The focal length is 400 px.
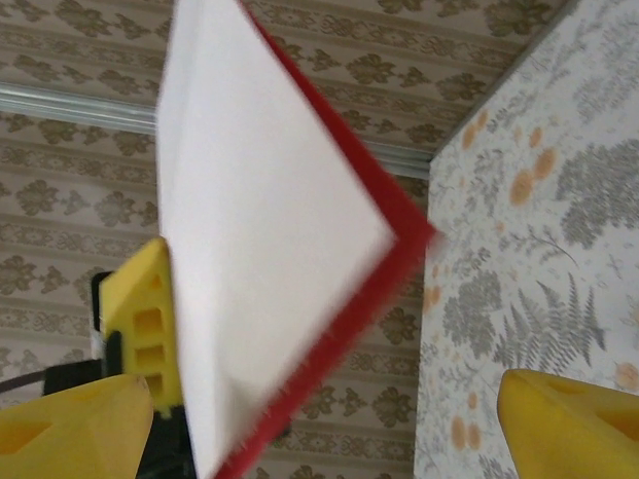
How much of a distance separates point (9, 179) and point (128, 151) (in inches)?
8.22

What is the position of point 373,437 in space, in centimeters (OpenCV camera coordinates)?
(9.2, 34.2, 69.0)

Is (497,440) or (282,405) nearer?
(282,405)

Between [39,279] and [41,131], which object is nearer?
[39,279]

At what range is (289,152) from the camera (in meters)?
0.07

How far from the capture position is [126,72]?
65.4 cm

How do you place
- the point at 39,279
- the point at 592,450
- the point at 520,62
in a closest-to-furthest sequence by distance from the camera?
the point at 592,450 < the point at 520,62 < the point at 39,279

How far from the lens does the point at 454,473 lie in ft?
1.60

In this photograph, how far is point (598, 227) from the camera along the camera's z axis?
0.32 m

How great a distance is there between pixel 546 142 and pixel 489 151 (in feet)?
0.40

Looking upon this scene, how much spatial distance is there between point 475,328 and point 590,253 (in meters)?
0.20

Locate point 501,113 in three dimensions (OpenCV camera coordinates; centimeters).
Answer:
(22.9, -15.8, 50.2)

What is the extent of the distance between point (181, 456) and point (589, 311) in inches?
12.34

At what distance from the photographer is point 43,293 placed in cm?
68.1

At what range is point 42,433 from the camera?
69 mm

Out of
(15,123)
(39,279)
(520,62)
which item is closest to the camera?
(520,62)

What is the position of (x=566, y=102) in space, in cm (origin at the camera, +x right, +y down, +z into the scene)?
(23.6, -13.1, 38.0)

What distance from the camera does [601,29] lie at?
347 mm

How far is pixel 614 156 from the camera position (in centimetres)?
31.2

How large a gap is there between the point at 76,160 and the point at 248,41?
2.613 ft

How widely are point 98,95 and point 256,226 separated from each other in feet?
2.63

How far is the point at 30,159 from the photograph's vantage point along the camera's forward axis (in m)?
0.73

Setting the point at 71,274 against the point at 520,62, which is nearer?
the point at 520,62
